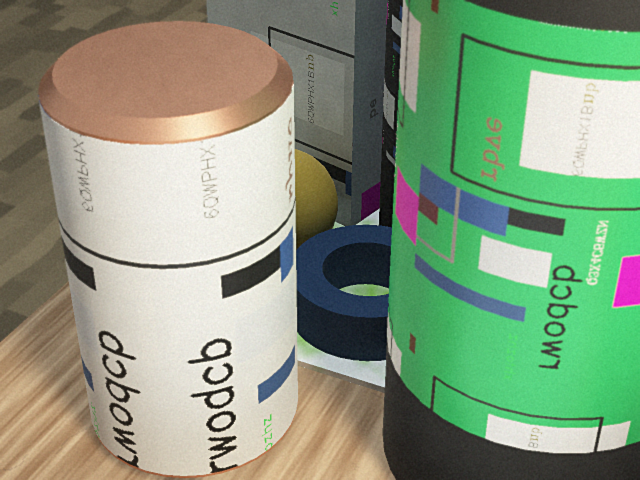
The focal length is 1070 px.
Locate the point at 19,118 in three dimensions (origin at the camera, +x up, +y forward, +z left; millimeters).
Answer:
(234, 2053, 578)

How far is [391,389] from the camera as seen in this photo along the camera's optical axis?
30.7 cm

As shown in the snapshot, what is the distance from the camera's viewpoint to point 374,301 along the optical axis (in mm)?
358

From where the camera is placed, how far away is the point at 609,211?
0.231 meters

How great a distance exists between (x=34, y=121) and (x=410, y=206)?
188.1 centimetres

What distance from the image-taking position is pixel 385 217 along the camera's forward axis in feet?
1.347

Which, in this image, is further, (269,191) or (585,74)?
(269,191)

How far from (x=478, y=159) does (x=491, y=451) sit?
8.5cm

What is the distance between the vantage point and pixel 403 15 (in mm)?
252

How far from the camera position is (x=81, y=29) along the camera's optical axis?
240.2 centimetres

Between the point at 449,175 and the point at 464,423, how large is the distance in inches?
2.82

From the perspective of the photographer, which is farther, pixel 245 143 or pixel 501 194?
pixel 245 143

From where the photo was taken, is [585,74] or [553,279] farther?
[553,279]

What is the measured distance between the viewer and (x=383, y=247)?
387 millimetres

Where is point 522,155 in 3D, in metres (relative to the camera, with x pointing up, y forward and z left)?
(0.018, 0.229, -0.043)

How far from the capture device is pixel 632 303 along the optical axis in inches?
9.69

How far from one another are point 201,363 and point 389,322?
54 millimetres
